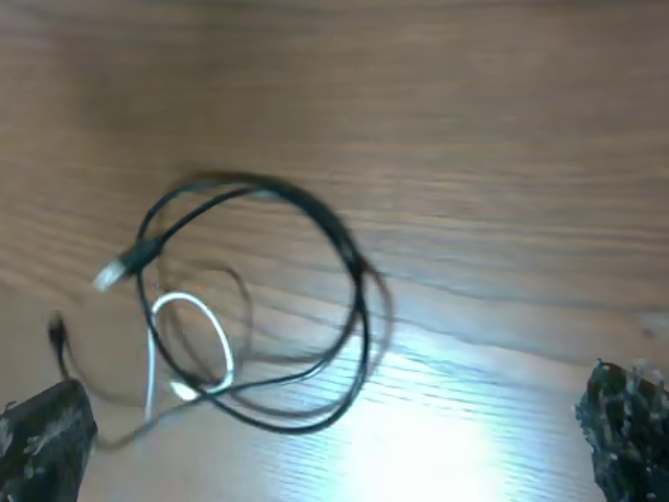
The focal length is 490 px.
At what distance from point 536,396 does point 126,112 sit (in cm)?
31.7

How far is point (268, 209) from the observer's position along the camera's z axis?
1.010 feet

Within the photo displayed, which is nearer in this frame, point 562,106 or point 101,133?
point 562,106

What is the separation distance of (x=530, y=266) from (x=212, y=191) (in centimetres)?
19.9

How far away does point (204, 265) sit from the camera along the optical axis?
332 mm

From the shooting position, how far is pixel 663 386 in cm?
24.3

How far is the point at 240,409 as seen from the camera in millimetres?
339

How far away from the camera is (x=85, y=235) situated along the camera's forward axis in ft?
1.210

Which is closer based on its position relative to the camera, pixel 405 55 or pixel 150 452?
pixel 405 55

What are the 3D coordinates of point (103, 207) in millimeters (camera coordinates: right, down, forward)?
(-171, -32, 358)

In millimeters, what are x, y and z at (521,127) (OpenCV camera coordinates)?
(95, -62, 248)

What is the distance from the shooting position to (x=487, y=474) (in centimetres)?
28.2

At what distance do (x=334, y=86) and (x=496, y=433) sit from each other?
21.6 centimetres

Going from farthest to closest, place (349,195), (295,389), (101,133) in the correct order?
(101,133) → (295,389) → (349,195)

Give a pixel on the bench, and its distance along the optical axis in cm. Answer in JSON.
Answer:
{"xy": [524, 123], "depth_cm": 24.7}

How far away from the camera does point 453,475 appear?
0.952 ft

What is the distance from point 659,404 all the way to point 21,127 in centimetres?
44.0

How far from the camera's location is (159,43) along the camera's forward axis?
1.045 feet
